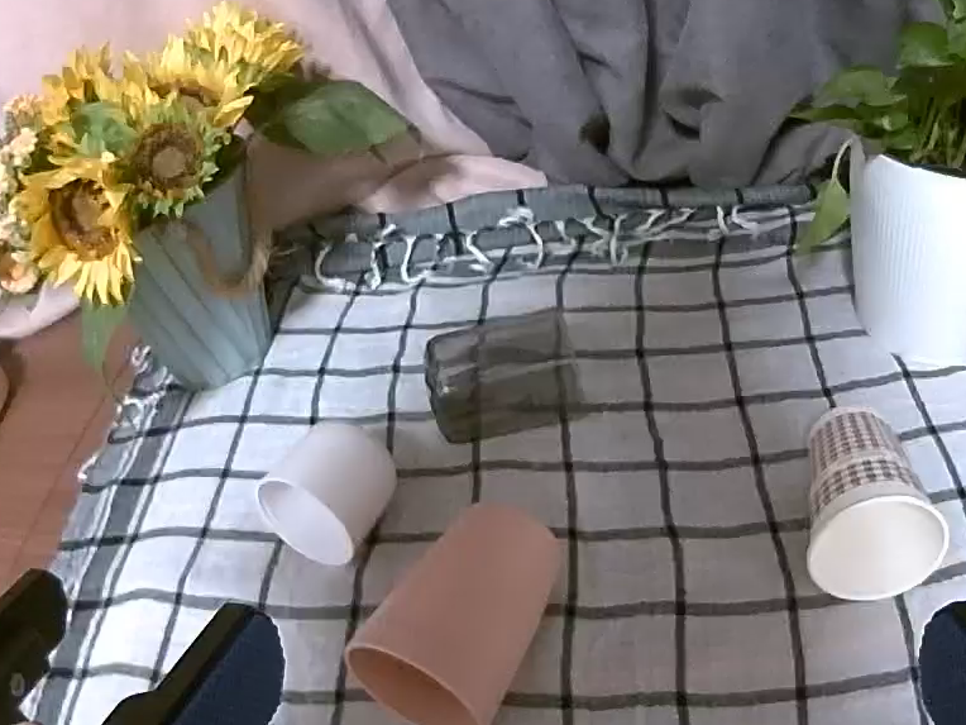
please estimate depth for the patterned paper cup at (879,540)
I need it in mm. 364 millimeters
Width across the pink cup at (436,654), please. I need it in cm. 6.7 centimeters
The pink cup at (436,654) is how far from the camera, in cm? 31.3 centimeters
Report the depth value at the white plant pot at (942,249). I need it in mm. 449 millimeters
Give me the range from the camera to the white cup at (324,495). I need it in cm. 39.9 centimeters
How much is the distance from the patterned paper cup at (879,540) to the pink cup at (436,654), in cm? 21.7 centimeters
